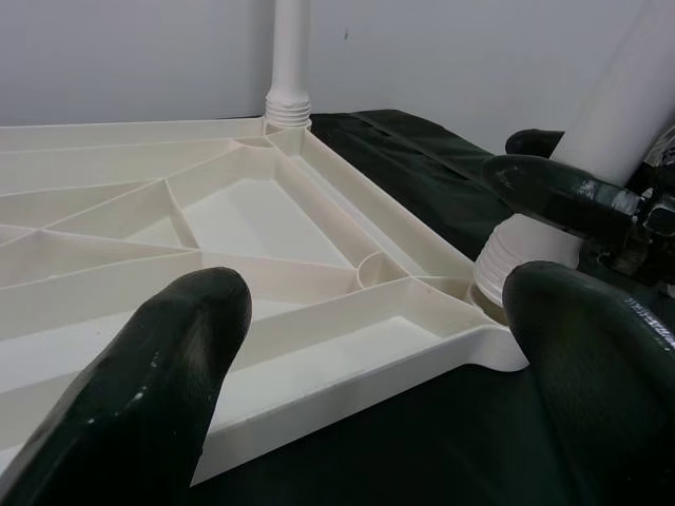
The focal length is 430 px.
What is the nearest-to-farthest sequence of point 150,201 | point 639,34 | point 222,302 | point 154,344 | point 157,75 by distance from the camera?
point 154,344, point 222,302, point 639,34, point 150,201, point 157,75

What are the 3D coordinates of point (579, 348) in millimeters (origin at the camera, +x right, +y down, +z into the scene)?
(41, 17, 76)

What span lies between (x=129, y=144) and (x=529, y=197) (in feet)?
1.12

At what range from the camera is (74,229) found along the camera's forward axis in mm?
267

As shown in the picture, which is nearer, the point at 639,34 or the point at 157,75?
the point at 639,34

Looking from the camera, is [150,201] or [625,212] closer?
[625,212]

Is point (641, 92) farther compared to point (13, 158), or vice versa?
point (13, 158)

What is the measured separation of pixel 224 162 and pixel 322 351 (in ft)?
0.73

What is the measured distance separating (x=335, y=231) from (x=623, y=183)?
0.640ft

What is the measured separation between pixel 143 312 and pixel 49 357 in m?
0.19

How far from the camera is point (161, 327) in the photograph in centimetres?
6.8

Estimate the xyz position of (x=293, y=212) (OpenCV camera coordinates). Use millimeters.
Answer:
(-46, -34, 370)

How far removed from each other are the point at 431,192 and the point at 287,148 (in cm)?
15.5

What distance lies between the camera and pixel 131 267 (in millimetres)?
248

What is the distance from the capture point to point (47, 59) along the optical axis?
40.8 centimetres

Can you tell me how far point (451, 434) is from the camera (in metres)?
0.22

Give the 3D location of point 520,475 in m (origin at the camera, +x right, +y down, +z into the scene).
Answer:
(0.084, 0.110, 0.208)

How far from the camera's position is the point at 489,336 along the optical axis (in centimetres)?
24.7

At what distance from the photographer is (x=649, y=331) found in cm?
6.7

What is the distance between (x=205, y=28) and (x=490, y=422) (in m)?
0.48

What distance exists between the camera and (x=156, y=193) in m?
0.32

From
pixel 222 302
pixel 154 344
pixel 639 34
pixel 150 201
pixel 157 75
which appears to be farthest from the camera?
pixel 157 75

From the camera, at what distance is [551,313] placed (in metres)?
0.09
